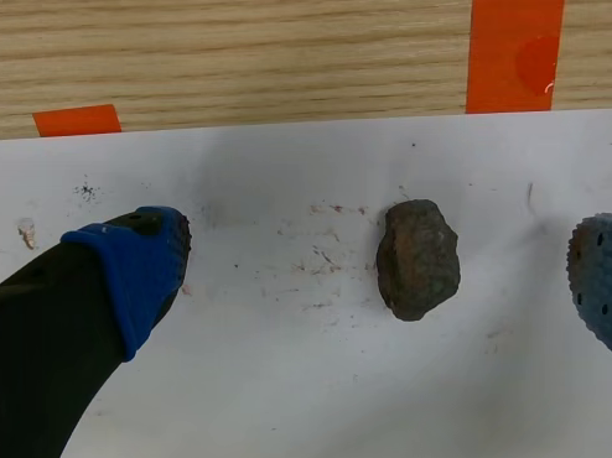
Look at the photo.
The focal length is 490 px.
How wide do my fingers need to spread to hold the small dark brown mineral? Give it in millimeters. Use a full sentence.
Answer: The width across the small dark brown mineral works out to 20 millimeters.
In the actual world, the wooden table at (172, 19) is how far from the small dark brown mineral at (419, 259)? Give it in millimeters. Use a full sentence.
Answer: A string stretched from the wooden table to the small dark brown mineral would measure 80 millimeters.
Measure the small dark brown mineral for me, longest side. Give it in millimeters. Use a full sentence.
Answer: The longest measurement of the small dark brown mineral is around 30 millimeters.
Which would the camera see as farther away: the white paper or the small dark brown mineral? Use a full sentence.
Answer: Of the white paper and the small dark brown mineral, the more distant from the viewpoint is the white paper.
